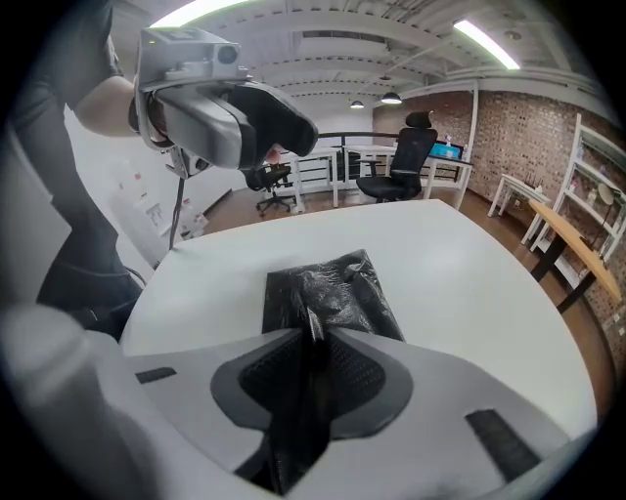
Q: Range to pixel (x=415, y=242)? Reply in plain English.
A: Close to 0.188m.
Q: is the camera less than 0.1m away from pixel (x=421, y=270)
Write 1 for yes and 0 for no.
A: 0
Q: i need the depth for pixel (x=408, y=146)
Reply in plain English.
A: Close to 1.116m.
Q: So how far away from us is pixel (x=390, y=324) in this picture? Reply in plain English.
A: Approximately 0.106m.
